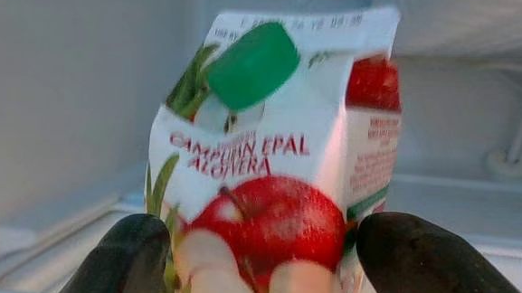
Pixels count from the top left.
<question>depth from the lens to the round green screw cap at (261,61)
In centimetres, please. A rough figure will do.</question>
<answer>11</answer>
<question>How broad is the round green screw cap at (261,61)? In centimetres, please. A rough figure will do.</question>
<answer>3</answer>
